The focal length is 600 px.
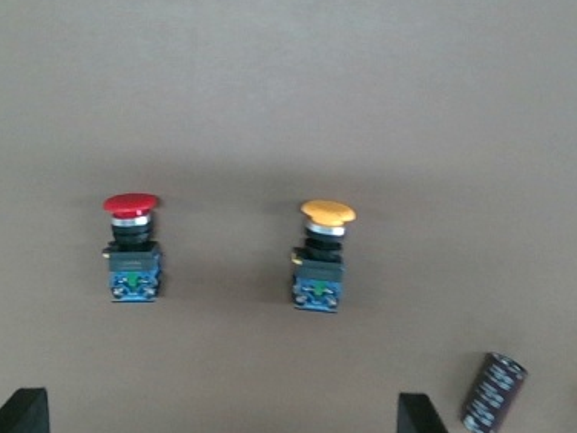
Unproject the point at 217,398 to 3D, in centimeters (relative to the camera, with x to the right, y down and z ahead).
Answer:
(-5.9, 14.8, 49.0)

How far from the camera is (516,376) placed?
46.7cm

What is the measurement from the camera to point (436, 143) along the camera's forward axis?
451 mm

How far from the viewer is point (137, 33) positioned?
425mm

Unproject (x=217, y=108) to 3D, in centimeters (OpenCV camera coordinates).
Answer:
(-5.3, -8.1, 43.9)

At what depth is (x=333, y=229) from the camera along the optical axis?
437mm

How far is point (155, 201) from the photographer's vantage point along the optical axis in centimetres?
45.1

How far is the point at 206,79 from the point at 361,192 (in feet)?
0.475

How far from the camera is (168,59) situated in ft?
1.409

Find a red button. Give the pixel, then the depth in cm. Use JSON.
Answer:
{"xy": [134, 249], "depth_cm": 43.5}

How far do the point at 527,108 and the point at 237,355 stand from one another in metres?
0.295

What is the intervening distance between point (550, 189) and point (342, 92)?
177mm

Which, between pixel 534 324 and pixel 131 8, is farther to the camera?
pixel 534 324

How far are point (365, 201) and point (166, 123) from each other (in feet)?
0.533

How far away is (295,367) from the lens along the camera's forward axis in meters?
0.487

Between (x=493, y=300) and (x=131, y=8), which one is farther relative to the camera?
(x=493, y=300)

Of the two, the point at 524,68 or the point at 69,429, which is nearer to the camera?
the point at 524,68

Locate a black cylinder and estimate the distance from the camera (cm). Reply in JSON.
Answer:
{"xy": [493, 393], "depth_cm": 47.1}

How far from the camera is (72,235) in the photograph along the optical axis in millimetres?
456
